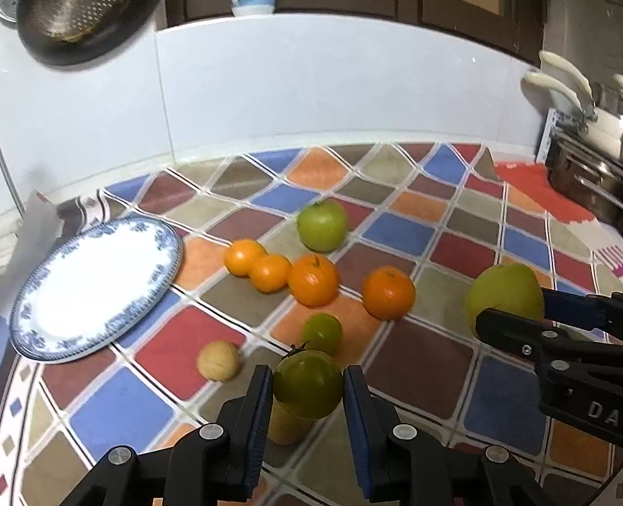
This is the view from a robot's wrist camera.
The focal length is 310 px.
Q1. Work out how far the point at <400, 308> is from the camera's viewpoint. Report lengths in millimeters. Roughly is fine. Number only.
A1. 219

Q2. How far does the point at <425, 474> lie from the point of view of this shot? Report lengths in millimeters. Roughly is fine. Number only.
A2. 55

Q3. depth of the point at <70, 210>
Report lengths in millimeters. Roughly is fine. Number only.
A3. 363

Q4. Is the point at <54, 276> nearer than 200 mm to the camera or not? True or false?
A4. false

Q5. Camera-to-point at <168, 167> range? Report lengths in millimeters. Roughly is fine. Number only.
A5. 394

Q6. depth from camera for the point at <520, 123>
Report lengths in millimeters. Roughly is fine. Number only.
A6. 503

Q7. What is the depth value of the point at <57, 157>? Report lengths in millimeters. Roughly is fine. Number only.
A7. 338

